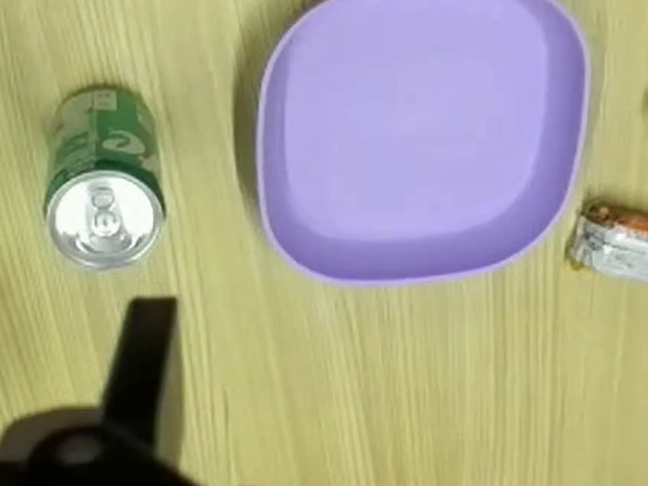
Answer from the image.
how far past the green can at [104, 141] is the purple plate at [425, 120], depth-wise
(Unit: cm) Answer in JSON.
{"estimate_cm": 11.1}
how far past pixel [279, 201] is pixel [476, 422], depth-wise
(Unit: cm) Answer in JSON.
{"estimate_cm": 12.7}
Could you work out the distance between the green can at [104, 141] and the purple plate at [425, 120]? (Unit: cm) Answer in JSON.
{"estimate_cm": 19.6}
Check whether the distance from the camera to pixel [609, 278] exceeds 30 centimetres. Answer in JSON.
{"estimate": true}
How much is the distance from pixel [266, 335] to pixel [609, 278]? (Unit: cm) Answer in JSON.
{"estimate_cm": 22.1}
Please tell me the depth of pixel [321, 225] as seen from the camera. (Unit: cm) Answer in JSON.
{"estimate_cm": 64.9}
